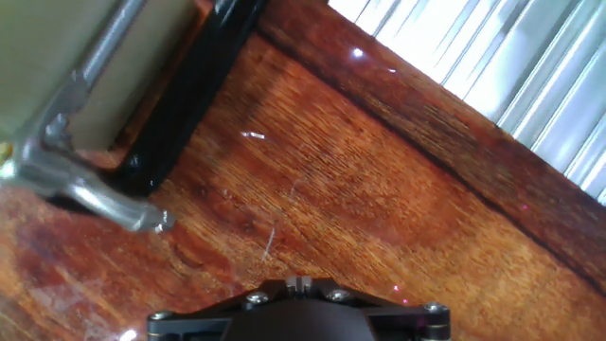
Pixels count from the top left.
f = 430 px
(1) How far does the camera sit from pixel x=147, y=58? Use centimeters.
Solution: 36.9 cm
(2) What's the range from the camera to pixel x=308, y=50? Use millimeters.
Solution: 408 mm
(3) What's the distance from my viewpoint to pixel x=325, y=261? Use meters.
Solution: 0.406 m
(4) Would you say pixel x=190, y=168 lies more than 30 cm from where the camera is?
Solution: yes
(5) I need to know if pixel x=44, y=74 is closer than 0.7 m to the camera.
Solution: yes
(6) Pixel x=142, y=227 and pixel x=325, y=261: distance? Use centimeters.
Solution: 19.2 cm
